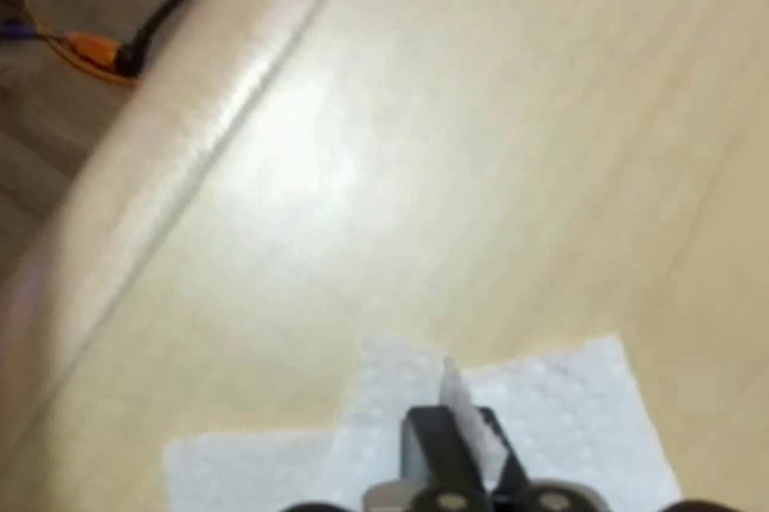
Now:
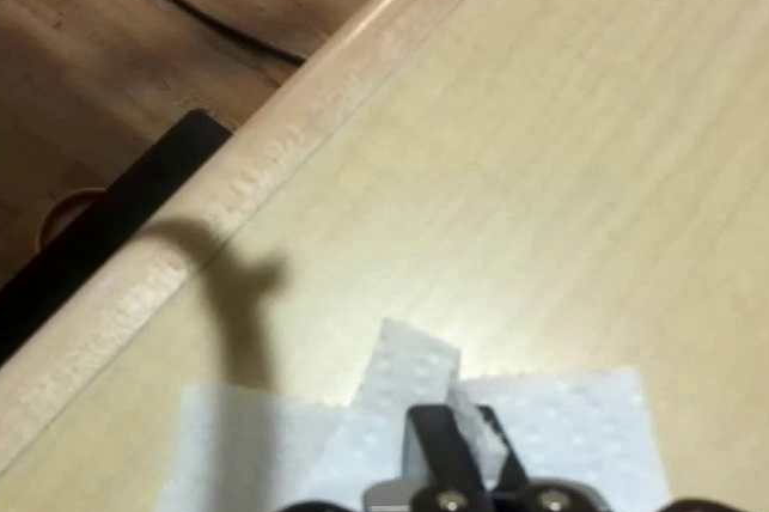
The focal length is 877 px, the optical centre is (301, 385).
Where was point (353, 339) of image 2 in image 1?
[494, 38]
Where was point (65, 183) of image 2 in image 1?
out of view
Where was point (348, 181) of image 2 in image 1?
out of view
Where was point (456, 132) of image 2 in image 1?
out of view
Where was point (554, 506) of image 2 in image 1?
on the gripper
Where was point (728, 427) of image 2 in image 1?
out of view
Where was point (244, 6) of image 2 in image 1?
out of view
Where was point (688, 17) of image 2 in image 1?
out of view
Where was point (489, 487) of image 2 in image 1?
on the gripper
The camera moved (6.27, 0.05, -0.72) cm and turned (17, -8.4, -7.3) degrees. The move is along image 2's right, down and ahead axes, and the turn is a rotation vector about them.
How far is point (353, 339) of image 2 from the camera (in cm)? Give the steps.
Same point in image 1: (494, 38)
Lens distortion: small
Without the rotation = (494, 38) rotated by (-17, 8.4, 7.3) degrees = (643, 340)
Disparity in x = 643 - 353 = 290 px
Pixels from centre = 643 - 301 = 342 px
Depth = (focal length · move right - pixels from centre · move ahead) / disparity = (877 · 6.27 - 342 · (-0.72)) / 290 = (5498.79 - (-246.24)) / 290 = 5745.03 / 290 = 19.8 cm
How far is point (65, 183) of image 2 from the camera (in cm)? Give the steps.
Same point in image 1: out of view, so can't triangulate
Depth ≈ 110.9 cm
